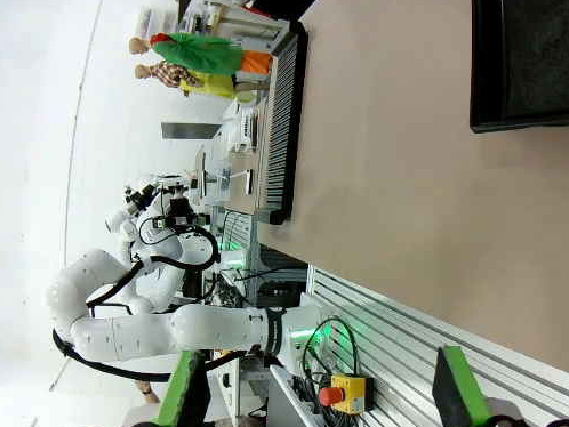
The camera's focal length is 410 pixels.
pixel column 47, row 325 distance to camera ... 5.03 m.
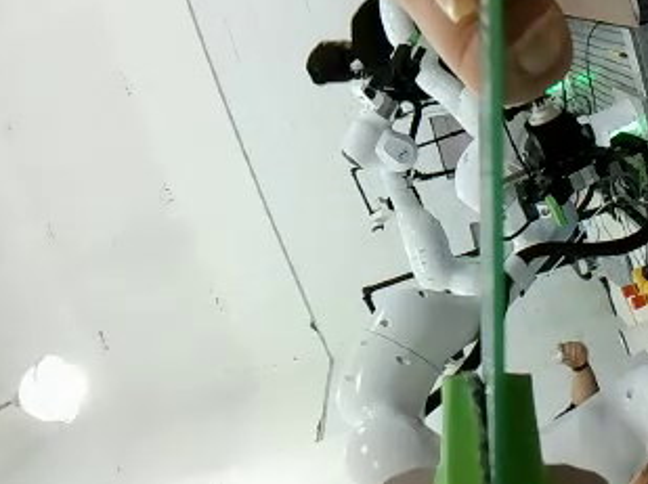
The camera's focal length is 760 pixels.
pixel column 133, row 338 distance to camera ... 6.02 m.
